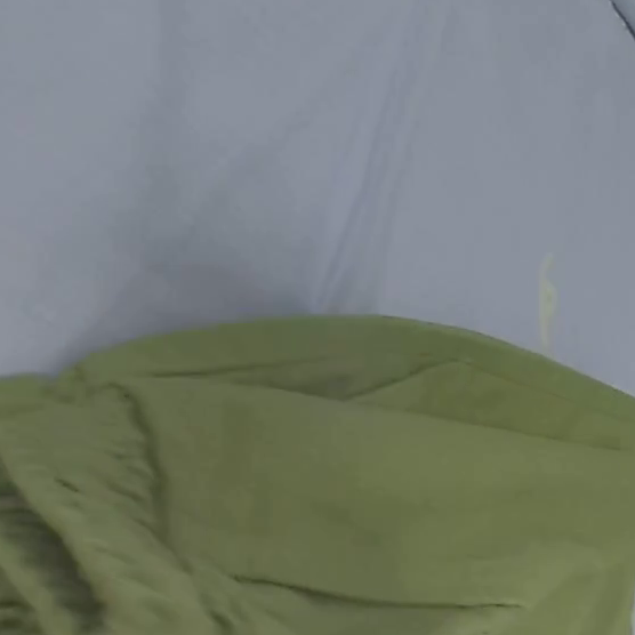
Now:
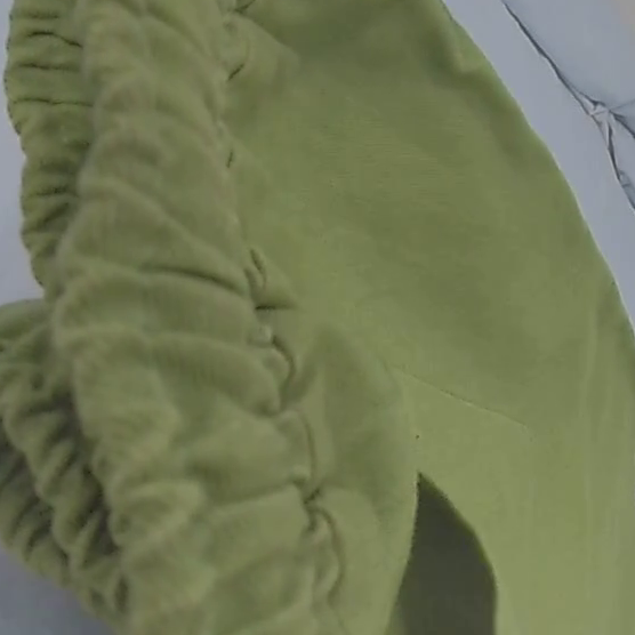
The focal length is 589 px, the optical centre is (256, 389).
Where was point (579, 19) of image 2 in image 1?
out of view
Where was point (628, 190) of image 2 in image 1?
out of view
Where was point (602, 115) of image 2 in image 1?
out of view
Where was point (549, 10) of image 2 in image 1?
out of view
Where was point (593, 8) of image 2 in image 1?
out of view
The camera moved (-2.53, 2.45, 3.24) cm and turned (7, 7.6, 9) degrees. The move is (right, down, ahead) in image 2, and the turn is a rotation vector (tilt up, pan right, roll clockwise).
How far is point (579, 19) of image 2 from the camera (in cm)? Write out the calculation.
Match in image 1: out of view, so can't triangulate
Depth by eye ≈ 50.8 cm
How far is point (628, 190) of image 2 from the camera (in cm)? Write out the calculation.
Match in image 1: out of view, so can't triangulate
Depth by eye ≈ 72.1 cm
